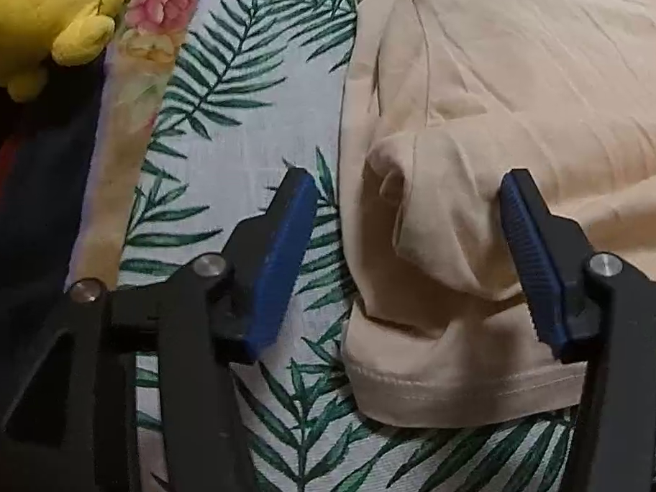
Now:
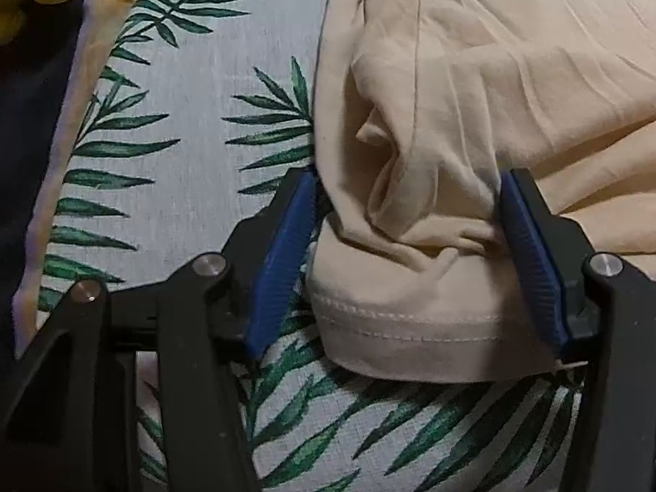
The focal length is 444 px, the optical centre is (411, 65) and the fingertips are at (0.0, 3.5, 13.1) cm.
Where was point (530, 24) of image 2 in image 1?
[528, 100]
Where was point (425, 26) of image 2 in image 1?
[433, 118]
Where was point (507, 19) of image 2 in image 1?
[507, 99]
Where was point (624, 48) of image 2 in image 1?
[617, 109]
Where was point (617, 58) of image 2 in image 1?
[610, 121]
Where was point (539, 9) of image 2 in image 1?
[537, 81]
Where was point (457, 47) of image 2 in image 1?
[463, 133]
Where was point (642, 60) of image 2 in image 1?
[634, 119]
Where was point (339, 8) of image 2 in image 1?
[355, 96]
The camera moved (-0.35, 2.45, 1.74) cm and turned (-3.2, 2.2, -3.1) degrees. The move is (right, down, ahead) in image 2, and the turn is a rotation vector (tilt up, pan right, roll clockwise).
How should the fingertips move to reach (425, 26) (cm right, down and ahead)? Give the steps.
Same point in image 1: (433, 118)
Lens distortion: small
With the camera's turn undone = (433, 118) rotated by (3.2, -2.2, 3.1) degrees = (414, 94)
Parallax in y = 94 − 26 = 68 px
Pixels from centre = 94 − 65 = 29 px
Depth = (focal length × move down − pixels from centre × move ahead) ÷ parallax = (444 × 2.45 − 29 × 1.74) ÷ 68 = (1087.8 − 50.46) ÷ 68 = 1037.34 ÷ 68 = 15.3 cm
Right of the camera = (x − centre x) × depth ÷ focal length = (425 − 411) × 15.3 ÷ 444 = 0.5 cm
Down from the camera = (y − centre y) × depth ÷ focal length = (26 − 65) × 15.3 ÷ 444 = -1.3 cm
Offset = (right, down, depth) − fingertips = (0.5, -1.3, 15.3) − (0.0, 3.5, 13.1) = (0.5, -4.8, 2.2) cm
Would the fingertips close on that exact spot? no
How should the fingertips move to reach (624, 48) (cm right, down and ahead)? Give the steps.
Same point in image 1: (617, 109)
Lens distortion: too large to triangulate
Estimated depth ≈ 15.6 cm
Right of the camera ≈ 8.2 cm
Down from the camera ≈ -0.7 cm
Offset = (right, down, depth) − fingertips = (8.2, -0.7, 15.6) − (0.0, 3.5, 13.1) = (8.2, -4.2, 2.5) cm
Would the fingertips close on that exact spot? no
